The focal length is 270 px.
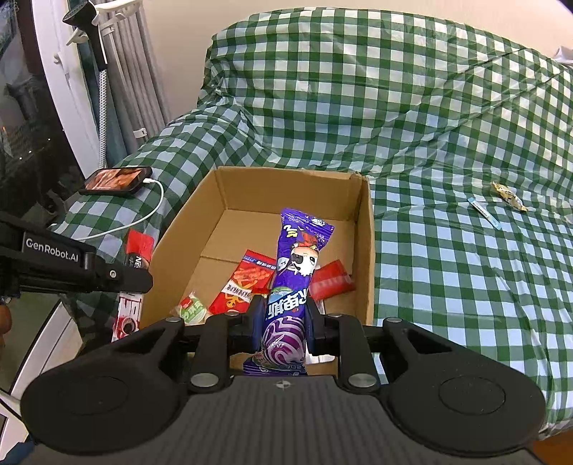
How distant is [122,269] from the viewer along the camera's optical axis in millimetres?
153

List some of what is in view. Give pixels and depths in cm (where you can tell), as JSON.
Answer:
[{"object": "green-checked cloth", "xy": [447, 150], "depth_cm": 57.0}, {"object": "thin red packet", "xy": [139, 245], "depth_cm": 18.6}, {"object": "purple snack packet", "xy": [299, 264], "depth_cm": 14.1}, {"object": "open cardboard box", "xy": [365, 250]}, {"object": "checked cloth", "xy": [429, 142], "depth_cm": 57.5}]

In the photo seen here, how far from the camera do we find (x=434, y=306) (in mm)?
369

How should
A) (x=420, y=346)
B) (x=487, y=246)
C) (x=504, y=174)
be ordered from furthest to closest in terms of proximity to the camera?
(x=504, y=174) → (x=487, y=246) → (x=420, y=346)

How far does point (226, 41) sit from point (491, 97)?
28.88 inches

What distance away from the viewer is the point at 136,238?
0.609ft

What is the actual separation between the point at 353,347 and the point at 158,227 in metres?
0.424

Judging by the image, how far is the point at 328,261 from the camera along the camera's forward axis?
1.395 ft

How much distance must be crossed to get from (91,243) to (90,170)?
34.32 inches

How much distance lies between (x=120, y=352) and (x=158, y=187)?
433 millimetres

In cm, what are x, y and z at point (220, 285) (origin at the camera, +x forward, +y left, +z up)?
(40.8, 9.9, -7.2)

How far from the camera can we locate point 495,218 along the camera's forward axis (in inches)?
18.83

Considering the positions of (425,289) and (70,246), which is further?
(425,289)

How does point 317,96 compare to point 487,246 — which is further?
point 317,96

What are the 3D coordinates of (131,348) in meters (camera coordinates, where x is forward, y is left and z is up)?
(0.069, 0.048, -0.034)

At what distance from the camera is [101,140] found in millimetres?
652

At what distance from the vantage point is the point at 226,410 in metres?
0.046

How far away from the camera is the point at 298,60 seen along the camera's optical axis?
582mm
